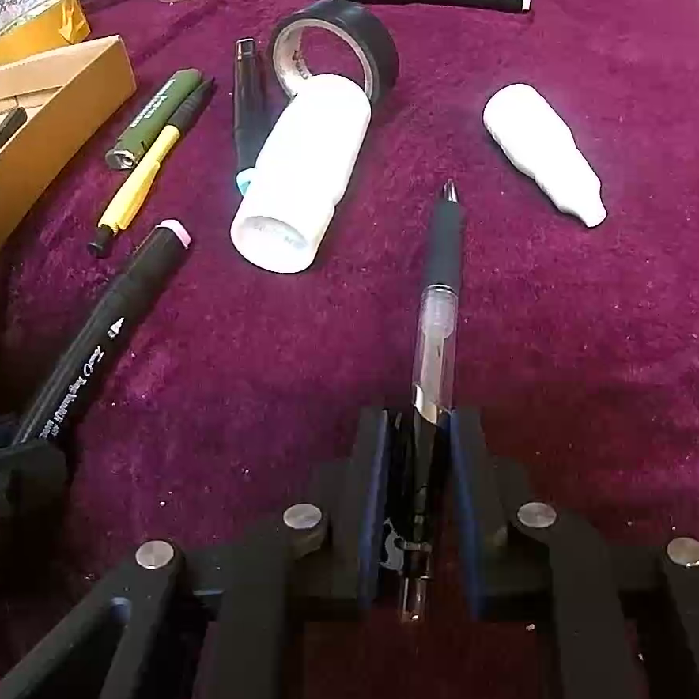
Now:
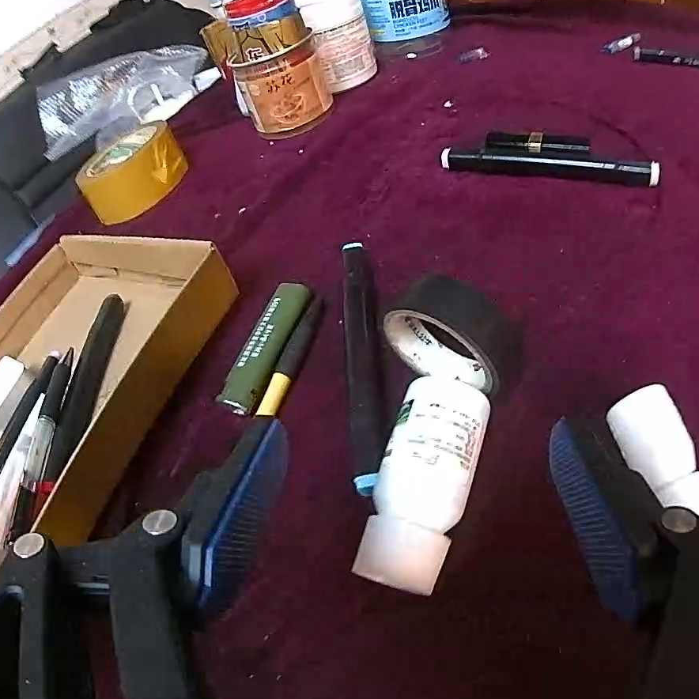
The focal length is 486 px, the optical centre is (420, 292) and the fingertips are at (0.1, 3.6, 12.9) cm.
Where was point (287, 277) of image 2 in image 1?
[181, 74]
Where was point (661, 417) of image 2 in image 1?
[536, 105]
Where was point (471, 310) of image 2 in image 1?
[354, 16]
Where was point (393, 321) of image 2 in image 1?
[280, 48]
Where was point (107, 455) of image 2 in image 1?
out of view
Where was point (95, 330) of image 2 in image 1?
out of view
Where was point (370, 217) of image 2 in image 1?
[262, 32]
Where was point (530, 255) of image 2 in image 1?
[411, 44]
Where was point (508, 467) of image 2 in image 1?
[388, 172]
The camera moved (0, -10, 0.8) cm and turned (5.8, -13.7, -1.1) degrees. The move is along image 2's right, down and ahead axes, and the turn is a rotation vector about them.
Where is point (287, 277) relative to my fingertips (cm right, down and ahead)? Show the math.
Match in image 1: (181, 74)
Lens distortion: too large to triangulate
Estimated depth ~ 28.6 cm
Right of the camera ~ -8.0 cm
Down from the camera ~ -1.0 cm
From the fingertips = (right, down, depth) - fingertips = (-8.0, -1.0, 28.6) - (0.1, 3.6, 12.9) = (-8.1, -4.6, 15.7) cm
Between the fingers? no
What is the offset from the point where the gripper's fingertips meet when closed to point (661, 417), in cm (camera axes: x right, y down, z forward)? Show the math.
Match in image 1: (536, 105)
Lens distortion: too large to triangulate
Estimated depth ~ 15.8 cm
Right of the camera ~ 8.8 cm
Down from the camera ~ 4.5 cm
From the fingertips = (right, down, depth) - fingertips = (8.8, 4.5, 15.8) - (0.1, 3.6, 12.9) = (8.7, 0.9, 2.9) cm
Between the fingers? no
